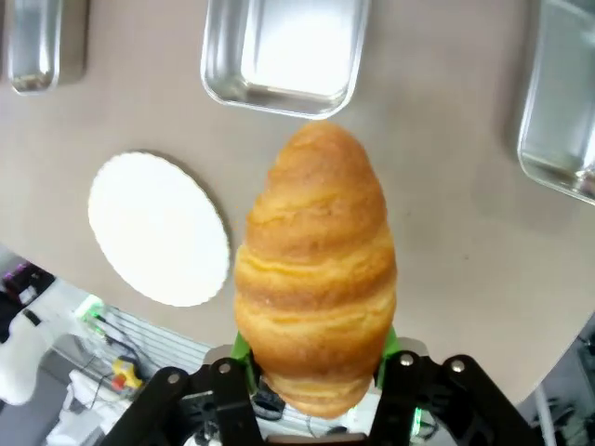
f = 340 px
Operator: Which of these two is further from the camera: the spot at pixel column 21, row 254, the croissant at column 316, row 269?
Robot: The spot at pixel column 21, row 254.
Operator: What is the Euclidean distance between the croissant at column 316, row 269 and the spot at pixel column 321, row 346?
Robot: 1 in.
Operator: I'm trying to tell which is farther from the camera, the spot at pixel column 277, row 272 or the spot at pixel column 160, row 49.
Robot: The spot at pixel column 160, row 49.
